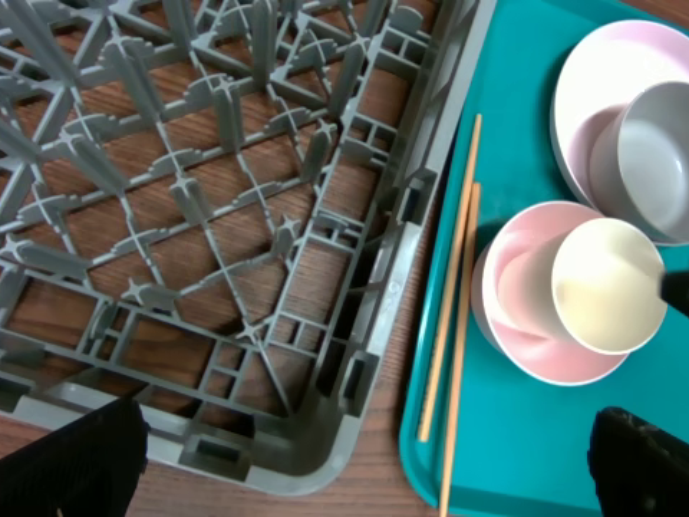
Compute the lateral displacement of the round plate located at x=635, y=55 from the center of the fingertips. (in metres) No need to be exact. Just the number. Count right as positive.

+0.22

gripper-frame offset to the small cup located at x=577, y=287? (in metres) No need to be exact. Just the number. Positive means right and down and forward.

[+0.12, +0.06, +0.16]

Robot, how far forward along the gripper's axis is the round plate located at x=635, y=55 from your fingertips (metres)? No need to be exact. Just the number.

0.35

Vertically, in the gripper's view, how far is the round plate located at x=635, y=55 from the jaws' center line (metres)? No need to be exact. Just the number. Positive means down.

-0.06

